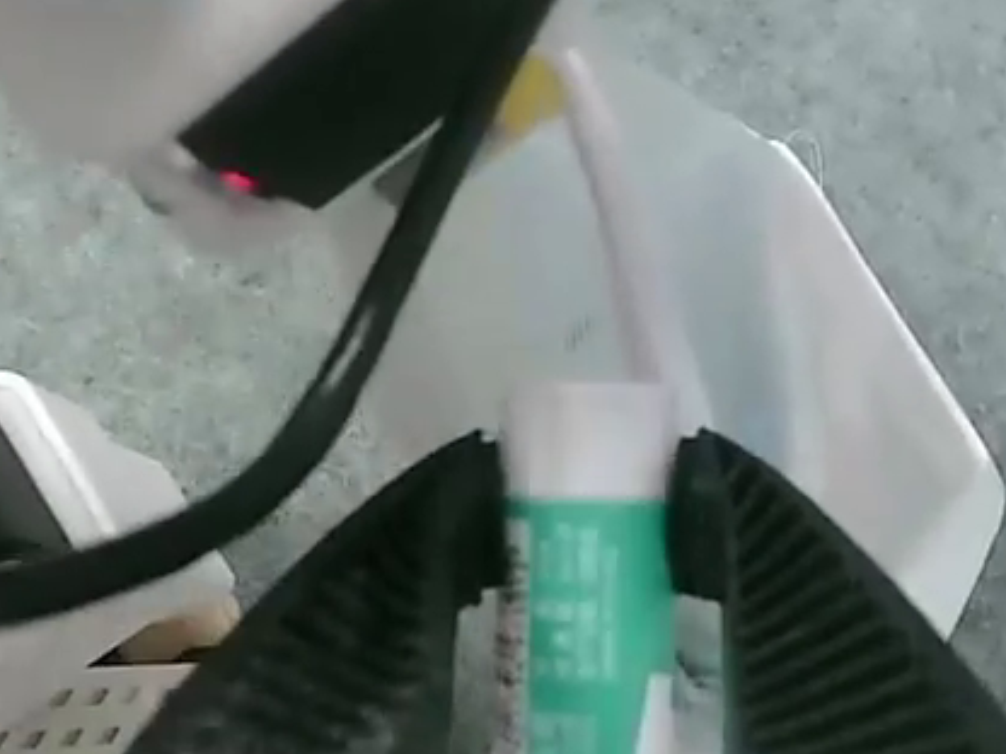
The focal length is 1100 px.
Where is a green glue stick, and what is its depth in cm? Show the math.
Pixel: (586, 605)
Edges: (495, 652), (672, 653)
Apparent span = sqrt((672 - 495)**2 + (653 - 652)**2) = 177 px
Physical span ~ 2.0 cm
Depth = focal length * physical span / apparent span = 1100 * 2.0 / 177 = 12.4 cm
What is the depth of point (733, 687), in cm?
9.6
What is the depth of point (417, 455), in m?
0.30
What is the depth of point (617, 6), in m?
0.34
